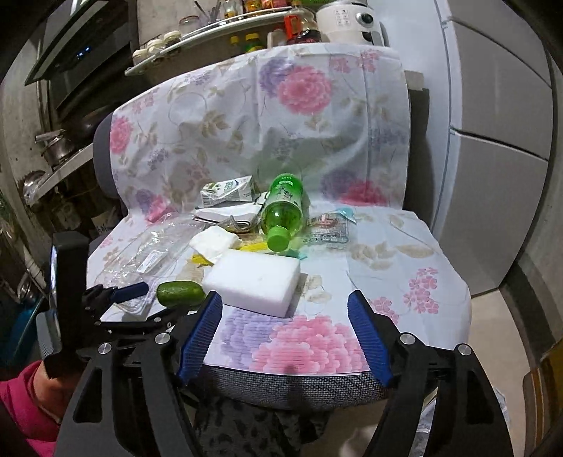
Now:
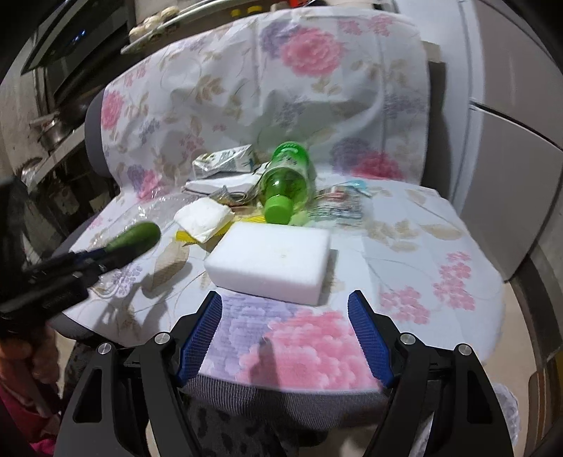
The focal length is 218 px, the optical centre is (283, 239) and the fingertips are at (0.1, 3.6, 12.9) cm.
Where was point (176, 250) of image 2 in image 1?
[192, 271]
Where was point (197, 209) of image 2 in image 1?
[210, 236]
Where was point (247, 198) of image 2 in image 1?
[250, 226]
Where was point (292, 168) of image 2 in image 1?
[289, 201]
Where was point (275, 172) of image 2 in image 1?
[274, 205]
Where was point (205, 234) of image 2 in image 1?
[218, 257]
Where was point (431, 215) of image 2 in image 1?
[407, 236]
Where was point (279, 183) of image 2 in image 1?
[278, 214]
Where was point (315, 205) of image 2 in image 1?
[308, 232]
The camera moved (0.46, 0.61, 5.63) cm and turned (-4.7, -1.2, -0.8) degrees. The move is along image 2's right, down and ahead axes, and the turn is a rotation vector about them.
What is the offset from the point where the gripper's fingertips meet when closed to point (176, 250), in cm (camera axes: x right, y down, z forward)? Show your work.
Match in image 1: (192, 271)
Lens distortion: too large to triangulate
Depth by eye ≈ 24.3 cm
Right of the camera ≈ -13.1 cm
Down from the camera ≈ 1.4 cm
Offset = (right, down, depth) - fingertips = (-13.1, 1.4, 24.3) - (0.1, 3.6, 12.9) = (-13.2, -2.2, 11.4) cm
Would closing now pinch that exact spot? no
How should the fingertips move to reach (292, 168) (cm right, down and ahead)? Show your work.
Match in image 1: (289, 201)
Lens distortion: too large to triangulate
Depth by eye ≈ 26.3 cm
Right of the camera ≈ 1.1 cm
Down from the camera ≈ -9.0 cm
Offset = (right, down, depth) - fingertips = (1.1, -9.0, 26.3) - (0.1, 3.6, 12.9) = (1.0, -12.6, 13.4) cm
Would closing now pinch that exact spot? no
